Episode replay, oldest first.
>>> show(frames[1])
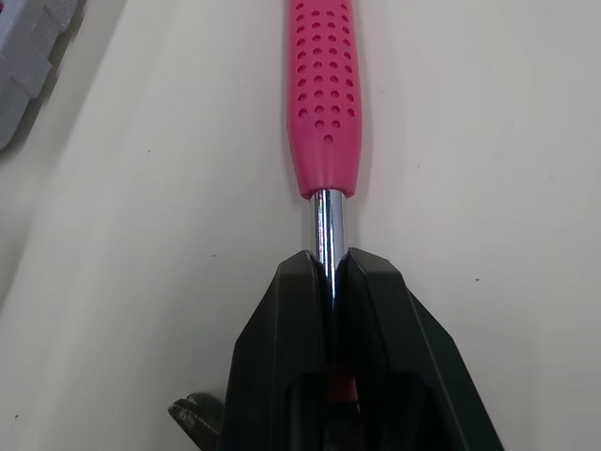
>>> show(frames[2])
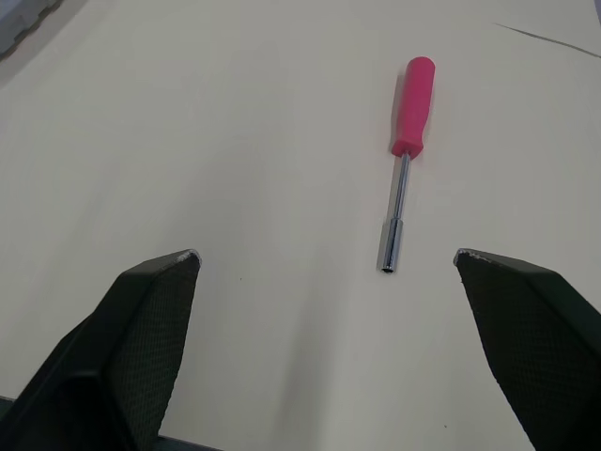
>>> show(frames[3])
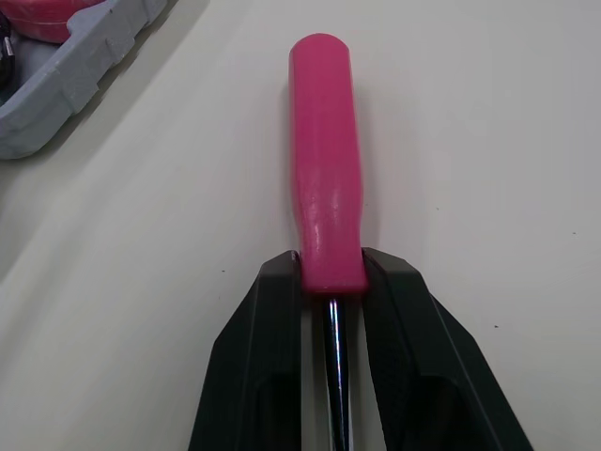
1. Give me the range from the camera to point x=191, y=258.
It's 10.1 cm away.
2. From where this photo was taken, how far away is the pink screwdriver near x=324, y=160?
Maybe 9.6 cm.
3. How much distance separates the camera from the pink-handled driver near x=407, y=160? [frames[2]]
Somewhere near 23.8 cm.
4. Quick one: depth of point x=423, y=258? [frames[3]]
I'd say 9.7 cm.
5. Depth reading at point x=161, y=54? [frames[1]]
Depth: 12.1 cm.
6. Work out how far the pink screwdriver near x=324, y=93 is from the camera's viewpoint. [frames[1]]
About 10.4 cm.
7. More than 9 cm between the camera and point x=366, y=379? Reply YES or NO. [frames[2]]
YES.
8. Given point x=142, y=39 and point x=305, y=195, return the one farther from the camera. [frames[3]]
Point x=142, y=39, it's more distant.
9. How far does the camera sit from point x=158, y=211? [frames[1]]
I'd estimate 10.5 cm.
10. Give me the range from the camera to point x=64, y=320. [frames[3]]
It's roughly 9.3 cm from the lens.
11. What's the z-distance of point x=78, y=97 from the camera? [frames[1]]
Roughly 11.6 cm.
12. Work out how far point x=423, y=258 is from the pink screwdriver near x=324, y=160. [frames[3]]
approx 3.7 cm
